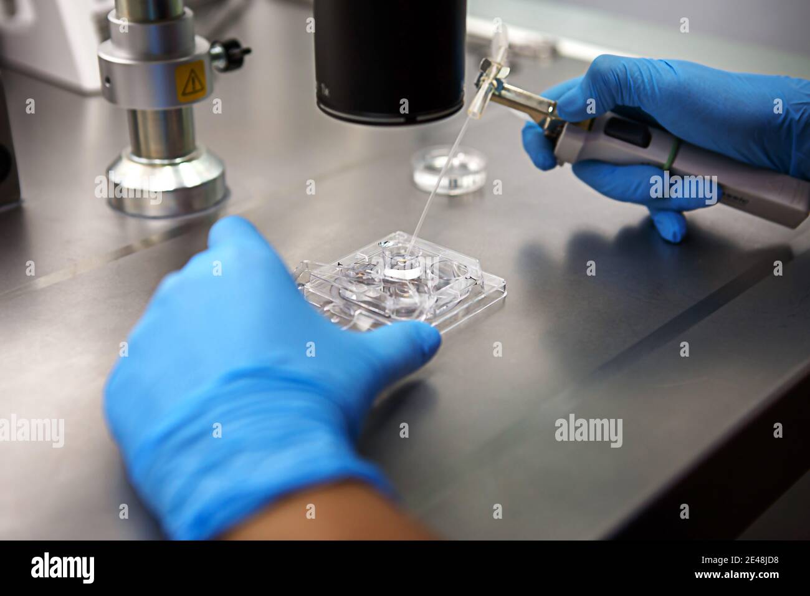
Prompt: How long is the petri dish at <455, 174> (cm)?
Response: 3.8 cm.

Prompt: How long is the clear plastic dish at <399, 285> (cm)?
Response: 9.0 cm.

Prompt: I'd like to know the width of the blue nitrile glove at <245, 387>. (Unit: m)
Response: 0.089 m.

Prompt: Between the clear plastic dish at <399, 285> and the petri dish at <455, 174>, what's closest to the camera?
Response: The clear plastic dish.

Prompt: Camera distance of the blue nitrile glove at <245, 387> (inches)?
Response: 17.9 in.

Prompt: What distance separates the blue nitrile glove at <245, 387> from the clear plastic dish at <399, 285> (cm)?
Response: 13.0 cm.

